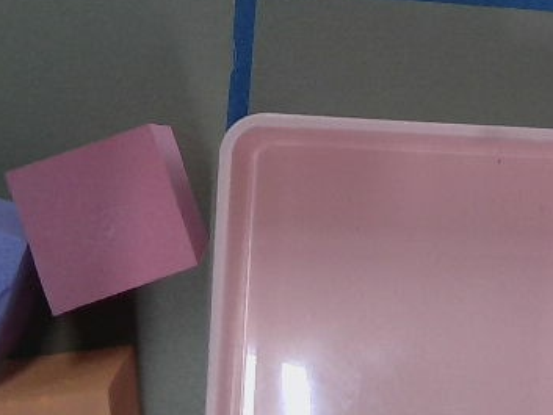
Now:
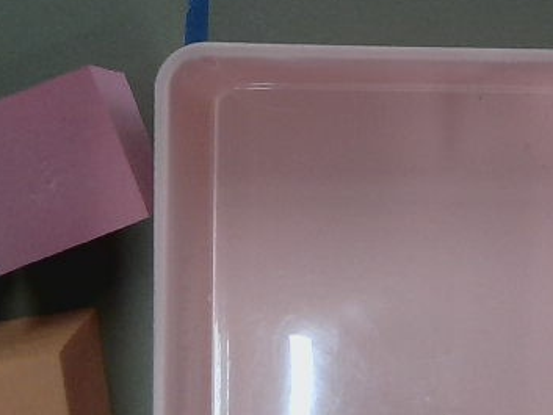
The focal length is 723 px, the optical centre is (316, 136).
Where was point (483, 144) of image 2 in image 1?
[500, 204]
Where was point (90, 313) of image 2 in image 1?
[128, 351]
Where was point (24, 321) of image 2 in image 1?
[66, 356]
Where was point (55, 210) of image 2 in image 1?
[111, 256]
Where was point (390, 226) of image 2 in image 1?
[412, 278]
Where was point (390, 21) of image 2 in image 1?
[418, 87]
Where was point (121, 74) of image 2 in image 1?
[169, 127]
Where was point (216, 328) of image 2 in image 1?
[246, 369]
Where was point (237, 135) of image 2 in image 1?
[273, 188]
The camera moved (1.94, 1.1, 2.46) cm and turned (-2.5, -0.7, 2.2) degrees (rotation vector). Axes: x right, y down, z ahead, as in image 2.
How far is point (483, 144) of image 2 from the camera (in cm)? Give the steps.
Match in image 1: (500, 204)
Lens distortion: small
Corrected for the turn = (500, 204) rotated by (2.5, 0.7, -2.2) degrees = (511, 165)
Parallax in x = 511 - 483 = 28 px
Pixels from centre = 511 - 316 = 195 px
Depth = (focal length * move right - pixels from centre * move ahead) / parallax = (723 * 1.94 - 195 * 2.46) / 28 = (1402.62 - 479.7) / 28 = 922.92 / 28 = 33.0 cm
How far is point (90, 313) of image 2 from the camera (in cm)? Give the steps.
Match in image 1: (128, 351)
Lens distortion: small
Corrected for the turn = (128, 351) rotated by (2.5, 0.7, -2.2) degrees = (147, 323)
Parallax in x = 147 - 90 = 57 px
Pixels from centre = 147 - 316 = -169 px
Depth = (focal length * move right - pixels from centre * move ahead) / parallax = (723 * 1.94 - (-169) * 2.46) / 57 = (1402.62 - (-415.74)) / 57 = 1818.36 / 57 = 31.9 cm
